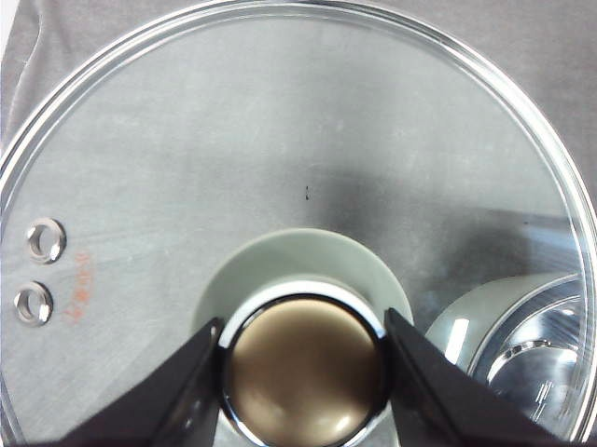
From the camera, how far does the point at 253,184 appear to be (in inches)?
17.90

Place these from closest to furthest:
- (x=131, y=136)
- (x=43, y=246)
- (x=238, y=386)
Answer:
(x=238, y=386) → (x=43, y=246) → (x=131, y=136)

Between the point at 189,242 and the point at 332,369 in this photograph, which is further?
the point at 189,242

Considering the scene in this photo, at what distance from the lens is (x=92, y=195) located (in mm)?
447

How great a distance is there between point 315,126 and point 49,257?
0.307 meters

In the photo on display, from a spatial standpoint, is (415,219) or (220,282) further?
(415,219)

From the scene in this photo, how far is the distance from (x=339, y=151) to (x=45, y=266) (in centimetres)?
32.5

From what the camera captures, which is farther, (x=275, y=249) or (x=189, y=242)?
(x=189, y=242)

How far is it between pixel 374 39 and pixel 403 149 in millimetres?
141

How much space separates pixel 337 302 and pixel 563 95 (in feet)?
1.669

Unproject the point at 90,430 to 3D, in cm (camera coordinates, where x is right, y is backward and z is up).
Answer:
(-3.3, -6.3, -3.1)

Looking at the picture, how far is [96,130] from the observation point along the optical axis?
1.520 ft

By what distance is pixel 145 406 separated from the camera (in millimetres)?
69

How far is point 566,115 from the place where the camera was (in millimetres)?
482

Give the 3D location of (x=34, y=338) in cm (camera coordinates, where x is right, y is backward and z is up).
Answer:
(-26.6, -41.1, -11.2)

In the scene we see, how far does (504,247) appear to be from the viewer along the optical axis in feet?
1.463

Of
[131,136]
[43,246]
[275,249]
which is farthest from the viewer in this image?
[131,136]

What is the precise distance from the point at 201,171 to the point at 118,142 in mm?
95

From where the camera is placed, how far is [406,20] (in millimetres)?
208

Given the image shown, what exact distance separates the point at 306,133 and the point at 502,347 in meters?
0.291

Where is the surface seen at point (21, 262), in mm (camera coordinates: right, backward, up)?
(-290, -428, -39)

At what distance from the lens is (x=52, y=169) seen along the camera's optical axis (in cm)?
45.1

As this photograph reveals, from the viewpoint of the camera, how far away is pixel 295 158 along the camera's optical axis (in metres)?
0.463
